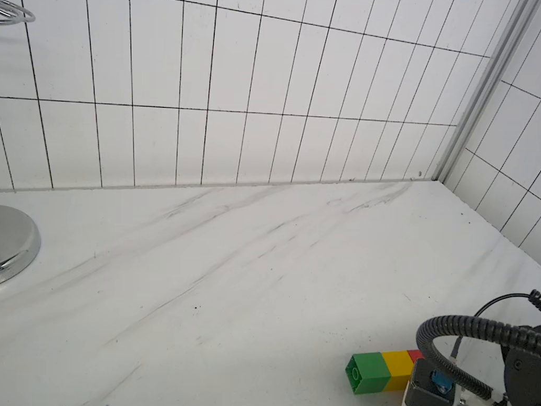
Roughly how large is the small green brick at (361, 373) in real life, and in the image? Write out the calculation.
Physical span ≈ 4.9 cm
Edges: (346, 375), (389, 370)
Apparent span = √((389 − 346)² + (375 − 370)²) = 43 px
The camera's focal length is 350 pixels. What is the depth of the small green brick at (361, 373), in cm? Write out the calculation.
Depth = focal length × physical span / apparent span = 350 × 4.9 / 43 = 39.9 cm
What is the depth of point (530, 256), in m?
0.764
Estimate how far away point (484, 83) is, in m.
0.813
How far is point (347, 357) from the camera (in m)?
0.456
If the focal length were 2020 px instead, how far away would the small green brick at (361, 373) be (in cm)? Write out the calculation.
Depth = focal length × physical span / apparent span = 2020 × 4.9 / 43 = 230.2 cm
